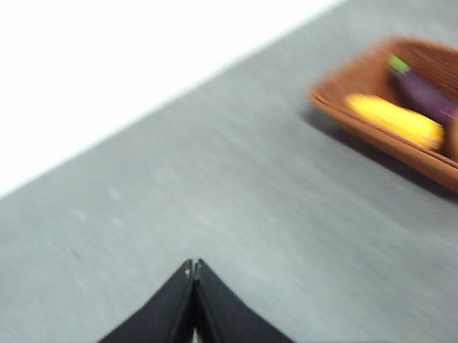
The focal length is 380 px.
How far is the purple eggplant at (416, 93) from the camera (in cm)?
51.1
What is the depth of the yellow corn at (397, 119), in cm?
50.3
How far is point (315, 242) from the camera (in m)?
0.450
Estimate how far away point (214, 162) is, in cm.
60.8
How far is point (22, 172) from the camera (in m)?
0.718
